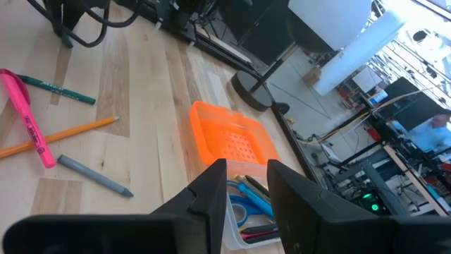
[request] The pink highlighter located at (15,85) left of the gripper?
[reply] Yes
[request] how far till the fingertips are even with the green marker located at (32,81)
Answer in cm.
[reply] Roughly 18.3 cm
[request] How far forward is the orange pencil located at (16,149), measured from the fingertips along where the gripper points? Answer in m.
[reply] Roughly 0.104 m
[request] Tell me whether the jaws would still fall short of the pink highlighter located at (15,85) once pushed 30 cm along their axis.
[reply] No
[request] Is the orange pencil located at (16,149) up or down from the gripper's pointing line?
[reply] Down
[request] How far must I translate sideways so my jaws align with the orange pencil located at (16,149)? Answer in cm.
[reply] Left 21.5 cm
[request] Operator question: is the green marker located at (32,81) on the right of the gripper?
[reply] No
